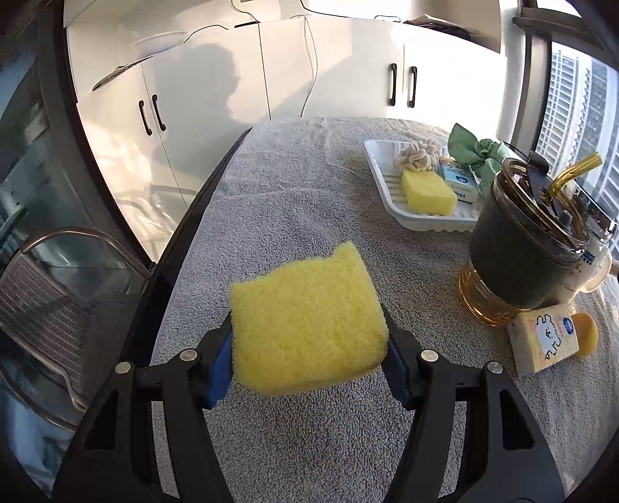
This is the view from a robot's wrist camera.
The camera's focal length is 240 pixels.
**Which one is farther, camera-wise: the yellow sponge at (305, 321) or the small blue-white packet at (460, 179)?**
the small blue-white packet

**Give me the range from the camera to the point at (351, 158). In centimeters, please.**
35.3 cm

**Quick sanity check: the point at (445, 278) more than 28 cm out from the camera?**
no

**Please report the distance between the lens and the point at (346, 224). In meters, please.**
0.241 m

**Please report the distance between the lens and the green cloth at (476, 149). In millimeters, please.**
245 mm

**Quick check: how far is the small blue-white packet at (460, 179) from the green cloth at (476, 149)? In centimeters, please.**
6.0 cm

